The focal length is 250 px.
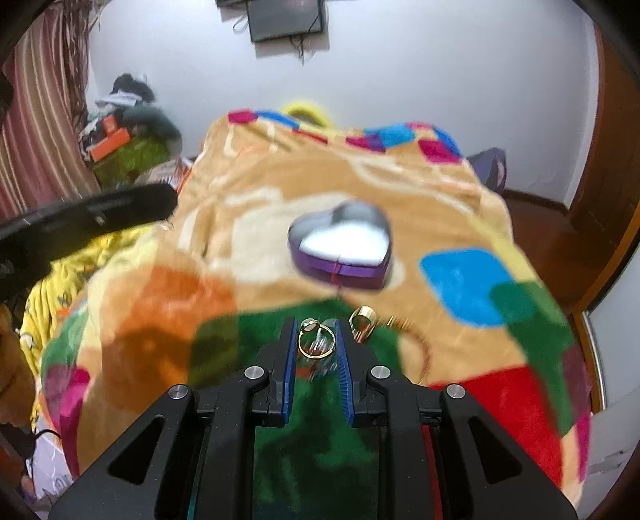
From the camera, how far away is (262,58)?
3.326 ft

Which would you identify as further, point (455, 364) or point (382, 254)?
point (382, 254)

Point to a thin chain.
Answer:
(424, 344)

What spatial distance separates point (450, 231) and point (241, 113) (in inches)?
26.23

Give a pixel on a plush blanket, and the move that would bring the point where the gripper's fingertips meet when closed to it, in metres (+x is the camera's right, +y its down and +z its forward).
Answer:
[248,288], offset (-0.059, -0.015, 0.090)

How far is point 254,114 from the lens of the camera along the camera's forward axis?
0.62 meters

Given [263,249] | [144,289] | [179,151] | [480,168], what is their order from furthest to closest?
[179,151], [480,168], [263,249], [144,289]

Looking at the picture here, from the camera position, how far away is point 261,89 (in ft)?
3.82

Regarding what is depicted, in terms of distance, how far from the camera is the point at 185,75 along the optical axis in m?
1.09

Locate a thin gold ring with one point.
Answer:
(317, 340)

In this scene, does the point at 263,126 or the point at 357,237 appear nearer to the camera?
the point at 357,237

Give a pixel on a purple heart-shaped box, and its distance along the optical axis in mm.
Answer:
(340, 248), 232 mm

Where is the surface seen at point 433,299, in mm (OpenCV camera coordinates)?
(105, 30, 195)

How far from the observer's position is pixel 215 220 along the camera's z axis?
30.9cm

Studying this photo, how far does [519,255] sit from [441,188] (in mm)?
218

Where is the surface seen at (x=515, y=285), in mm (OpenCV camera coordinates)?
(212, 21, 192)

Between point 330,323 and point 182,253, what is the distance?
0.17 meters

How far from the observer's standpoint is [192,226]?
296 mm

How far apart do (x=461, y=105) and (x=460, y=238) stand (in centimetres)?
133.8

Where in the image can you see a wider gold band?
[362, 318]

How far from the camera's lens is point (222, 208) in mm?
324

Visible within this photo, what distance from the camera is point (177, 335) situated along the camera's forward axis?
0.539 feet
